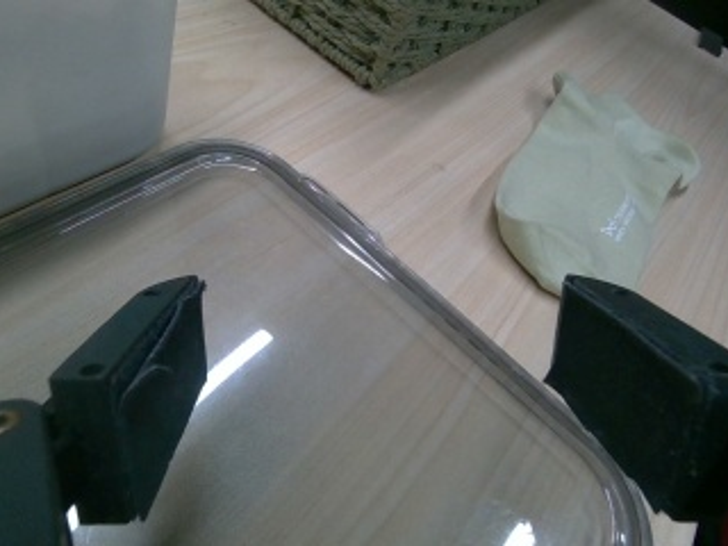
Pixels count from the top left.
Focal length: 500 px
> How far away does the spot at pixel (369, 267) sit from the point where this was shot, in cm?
Roughly 18.1 cm.
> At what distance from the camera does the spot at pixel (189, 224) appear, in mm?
It's roughly 166 mm from the lens.
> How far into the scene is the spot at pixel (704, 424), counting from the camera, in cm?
Looks like 6.8 cm.
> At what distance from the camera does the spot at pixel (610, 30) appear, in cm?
About 39.5 cm.
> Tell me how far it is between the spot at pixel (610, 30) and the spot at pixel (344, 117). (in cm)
Somewhere around 28.6 cm.
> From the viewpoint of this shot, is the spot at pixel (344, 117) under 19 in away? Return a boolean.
True
